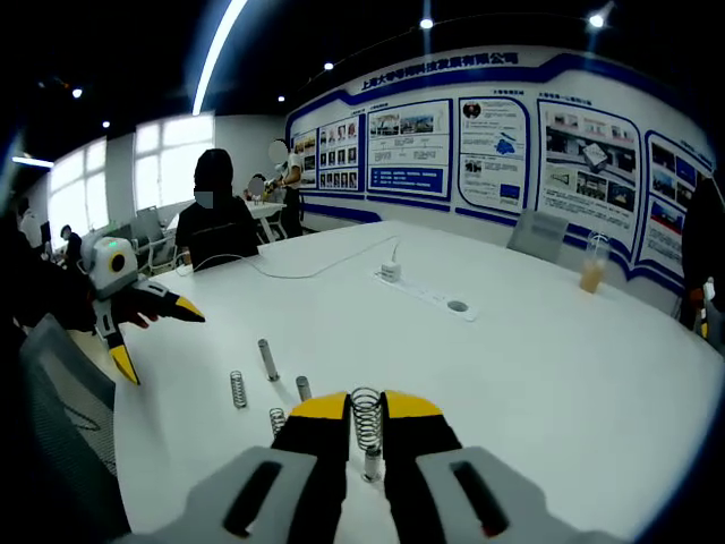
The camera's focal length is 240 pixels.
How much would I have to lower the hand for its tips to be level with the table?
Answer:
About 11.6 cm
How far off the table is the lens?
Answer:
About 22.4 cm
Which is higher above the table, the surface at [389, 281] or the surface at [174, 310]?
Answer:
The surface at [174, 310]
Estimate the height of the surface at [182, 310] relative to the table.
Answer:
About 8.4 cm
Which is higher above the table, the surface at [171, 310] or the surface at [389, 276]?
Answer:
The surface at [171, 310]
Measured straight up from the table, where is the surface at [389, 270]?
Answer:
About 2.9 cm
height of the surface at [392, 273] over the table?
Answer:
About 2.4 cm
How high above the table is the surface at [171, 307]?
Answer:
About 9.1 cm
